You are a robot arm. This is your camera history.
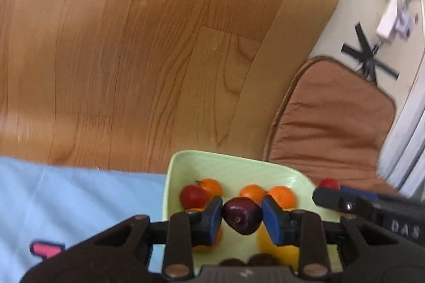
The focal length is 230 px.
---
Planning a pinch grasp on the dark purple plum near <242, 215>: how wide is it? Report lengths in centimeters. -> approx. 3 cm
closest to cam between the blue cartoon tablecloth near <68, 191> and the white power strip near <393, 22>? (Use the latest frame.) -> the blue cartoon tablecloth
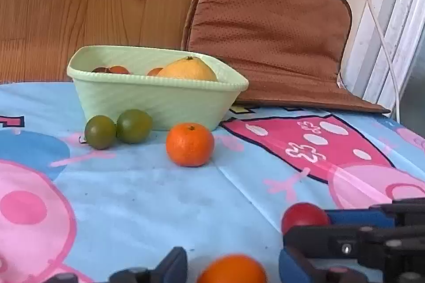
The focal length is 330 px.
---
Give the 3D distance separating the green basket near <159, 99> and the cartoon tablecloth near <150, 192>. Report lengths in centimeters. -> approx. 10 cm
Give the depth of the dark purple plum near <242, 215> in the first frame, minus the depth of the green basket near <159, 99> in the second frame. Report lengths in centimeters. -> -14 cm
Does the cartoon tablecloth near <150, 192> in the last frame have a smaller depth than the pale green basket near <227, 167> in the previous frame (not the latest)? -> yes
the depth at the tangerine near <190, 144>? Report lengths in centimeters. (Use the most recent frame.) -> approx. 25 cm
